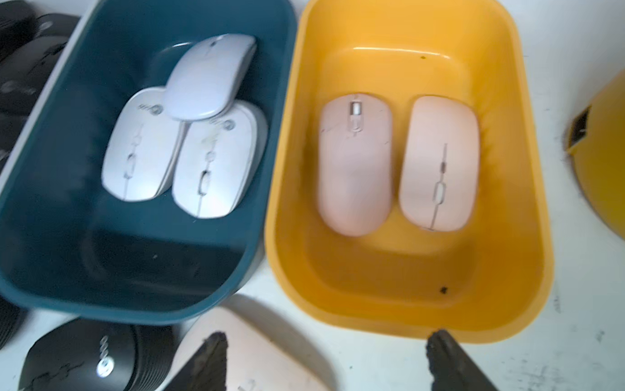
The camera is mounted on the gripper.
[request] How far is the yellow bin at 528,186 from where the picture was taken (inches)? A rough figure will do. Format: JSON
[reply] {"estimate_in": 7}
[request] How far does the camera sit from the spot at 116,218 (inches)? A rough figure will do. Format: JSON
[reply] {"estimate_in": 10}
[request] Please compute the straight-line distance between the yellow bin at 528,186 and the spot at 539,386. In inches, please. A rough figure will do. Format: JSON
[reply] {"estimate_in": 5}
